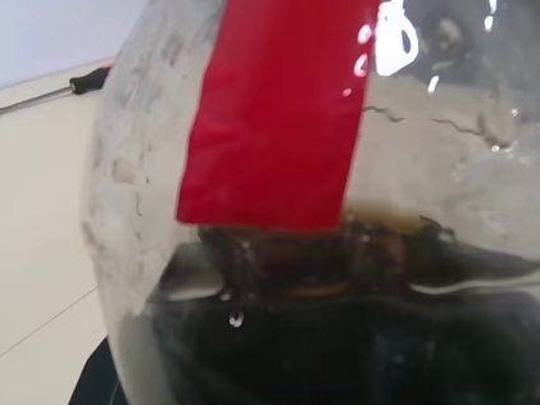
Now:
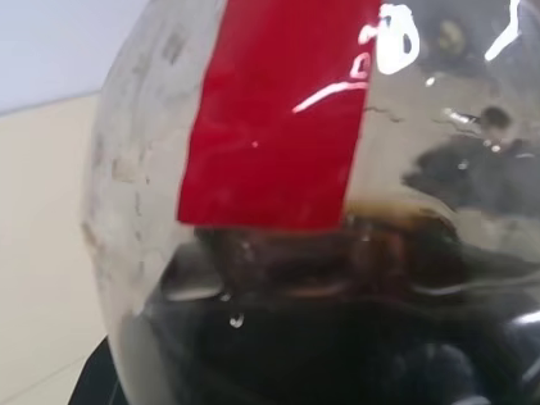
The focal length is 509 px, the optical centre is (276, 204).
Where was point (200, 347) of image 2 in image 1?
on the gripper
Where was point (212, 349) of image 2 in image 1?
on the gripper
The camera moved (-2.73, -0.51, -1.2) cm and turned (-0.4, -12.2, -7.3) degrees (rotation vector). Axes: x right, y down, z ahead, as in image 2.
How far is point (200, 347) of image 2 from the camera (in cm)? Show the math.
Same point in image 1: it moves with the camera, so can't triangulate
Estimated depth ≈ 7.9 cm
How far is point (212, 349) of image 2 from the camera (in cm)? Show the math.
Same point in image 1: it moves with the camera, so can't triangulate
Estimated depth ≈ 7.8 cm
